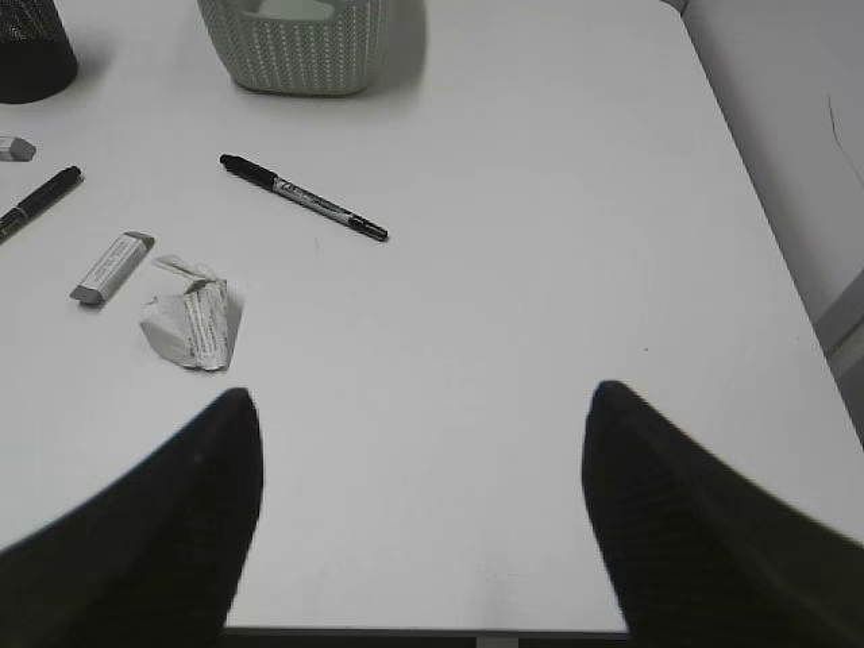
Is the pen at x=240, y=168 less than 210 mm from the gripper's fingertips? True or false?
False.
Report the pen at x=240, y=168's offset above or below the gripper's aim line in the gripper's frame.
38 mm down.
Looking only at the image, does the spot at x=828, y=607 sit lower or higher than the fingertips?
Lower.
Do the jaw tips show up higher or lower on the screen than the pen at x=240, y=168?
Lower.
